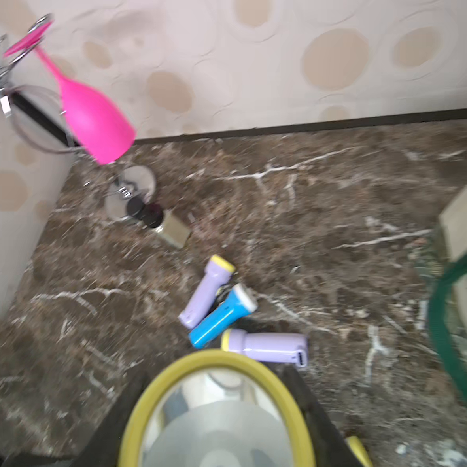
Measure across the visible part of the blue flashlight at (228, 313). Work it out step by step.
Actual span ≈ 12.0 cm
Endpoints: (195, 347), (249, 293)
Span in the image = √((249 − 195)² + (347 − 293)²) = 76 px
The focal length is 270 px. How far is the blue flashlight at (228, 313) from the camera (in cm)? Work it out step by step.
Distance from the camera = focal length × actual span / span in the image = 270 × 12.0 / 76 = 42.6 cm
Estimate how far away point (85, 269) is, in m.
0.627
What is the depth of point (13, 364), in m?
0.608
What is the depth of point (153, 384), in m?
0.076
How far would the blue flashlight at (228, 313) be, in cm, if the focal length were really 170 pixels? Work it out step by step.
Distance from the camera = focal length × actual span / span in the image = 170 × 12.0 / 76 = 26.8 cm
